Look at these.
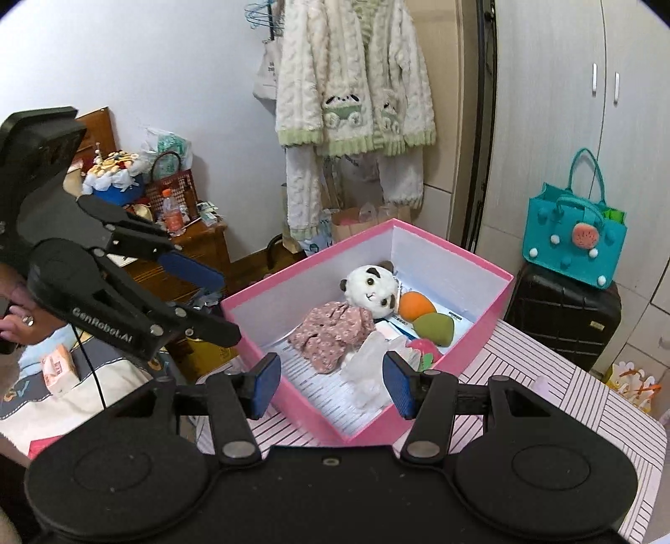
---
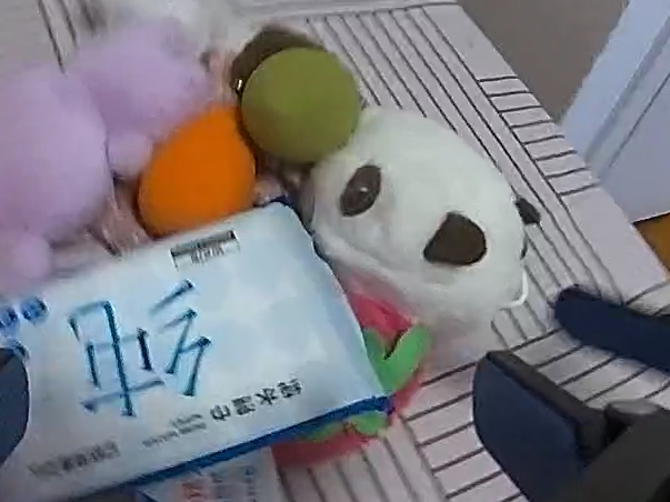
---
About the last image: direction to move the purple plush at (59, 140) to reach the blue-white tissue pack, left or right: right
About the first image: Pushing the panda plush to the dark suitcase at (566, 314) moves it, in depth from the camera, farther
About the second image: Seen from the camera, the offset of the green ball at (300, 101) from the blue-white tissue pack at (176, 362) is 4.0 cm to the right, 8.3 cm up and 3.6 cm forward.
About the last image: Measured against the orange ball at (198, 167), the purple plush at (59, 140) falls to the left in the image.
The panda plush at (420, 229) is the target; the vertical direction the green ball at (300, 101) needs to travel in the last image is down.
